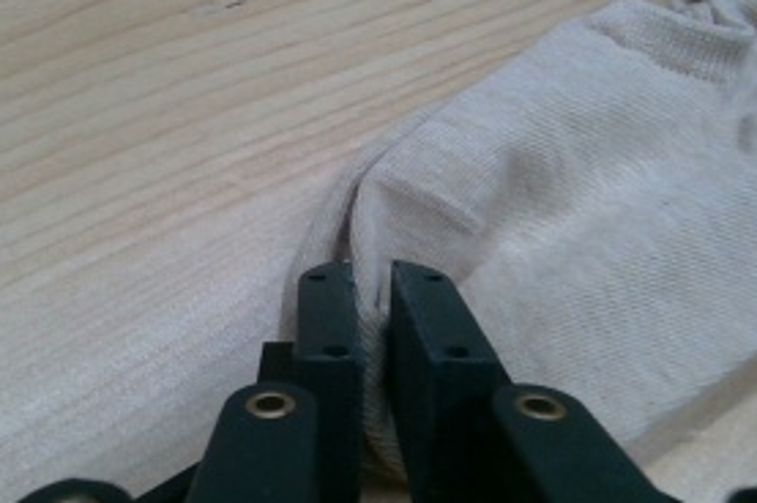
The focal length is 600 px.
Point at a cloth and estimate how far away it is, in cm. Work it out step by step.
Position in the image: (638, 189)
Edges: (512, 61), (710, 386)
Span in the image = √((710 − 512)² + (386 − 61)²) = 381 px
Real span ≈ 7.9 cm
Depth = focal length × real span ÷ span in the image = 600 × 7.9 ÷ 381 = 12.4 cm
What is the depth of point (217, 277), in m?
0.122
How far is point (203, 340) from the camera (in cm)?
11.5
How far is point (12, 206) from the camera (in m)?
0.126
